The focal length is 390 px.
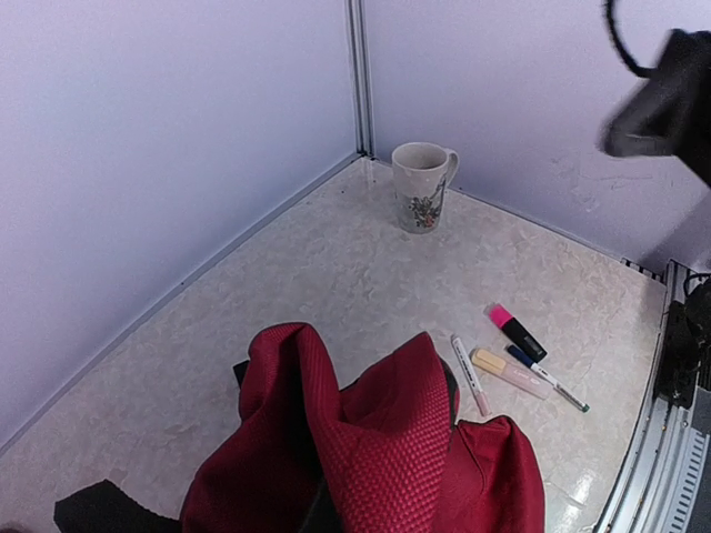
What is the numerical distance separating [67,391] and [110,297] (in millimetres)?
186

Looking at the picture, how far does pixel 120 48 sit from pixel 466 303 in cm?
62.3

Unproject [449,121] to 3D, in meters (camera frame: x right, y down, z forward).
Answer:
(0.191, -0.301, 0.759)

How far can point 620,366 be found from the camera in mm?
468

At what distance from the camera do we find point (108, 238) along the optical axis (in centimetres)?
51.7

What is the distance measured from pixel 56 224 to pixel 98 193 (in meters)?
0.078

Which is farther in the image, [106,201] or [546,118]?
[546,118]

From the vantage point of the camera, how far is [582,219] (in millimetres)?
694

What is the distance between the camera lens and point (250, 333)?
1.854 feet

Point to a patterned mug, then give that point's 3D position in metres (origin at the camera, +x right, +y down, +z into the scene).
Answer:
(422, 187), at (0.105, -0.127, 0.611)

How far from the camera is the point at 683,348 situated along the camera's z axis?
1.420ft

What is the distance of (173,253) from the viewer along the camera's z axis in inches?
25.07

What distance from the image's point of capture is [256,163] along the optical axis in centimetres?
70.7

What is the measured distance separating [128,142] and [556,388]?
68.8 centimetres

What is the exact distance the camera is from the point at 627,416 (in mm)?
414

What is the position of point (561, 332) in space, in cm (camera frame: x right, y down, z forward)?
(30.4, 9.7, 52.3)

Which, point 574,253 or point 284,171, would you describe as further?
point 284,171

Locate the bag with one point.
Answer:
(389, 445)

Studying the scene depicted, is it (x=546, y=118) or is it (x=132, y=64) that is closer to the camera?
(x=132, y=64)
